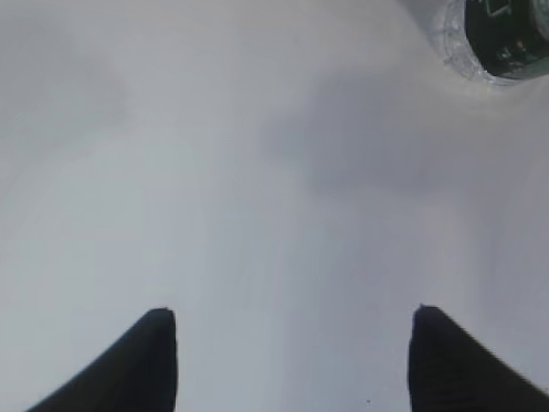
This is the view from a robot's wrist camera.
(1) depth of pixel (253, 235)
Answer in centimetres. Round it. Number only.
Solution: 27
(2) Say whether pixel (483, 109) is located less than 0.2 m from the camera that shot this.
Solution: No.
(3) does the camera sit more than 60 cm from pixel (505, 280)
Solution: No.
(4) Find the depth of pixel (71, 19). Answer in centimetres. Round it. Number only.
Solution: 26
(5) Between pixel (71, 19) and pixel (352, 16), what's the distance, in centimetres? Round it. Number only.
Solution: 14
